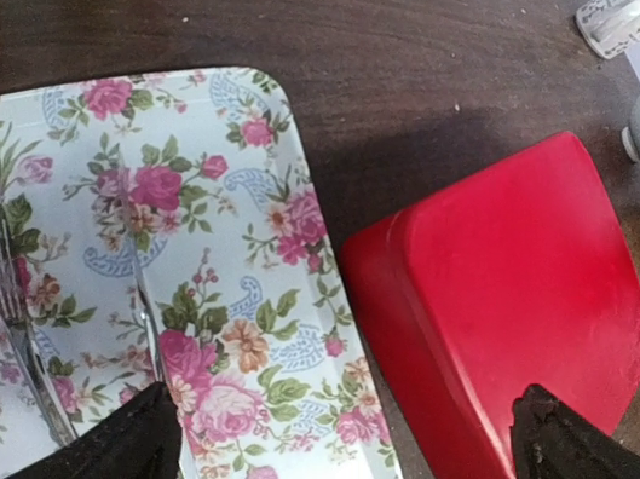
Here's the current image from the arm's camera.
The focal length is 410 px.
L/R of the fork at [11, 300] w.r.t. gripper: left
required lateral move for the red box at [513, 276]: right
axial distance tip to the red box at [513, 276] (cm): 8.5
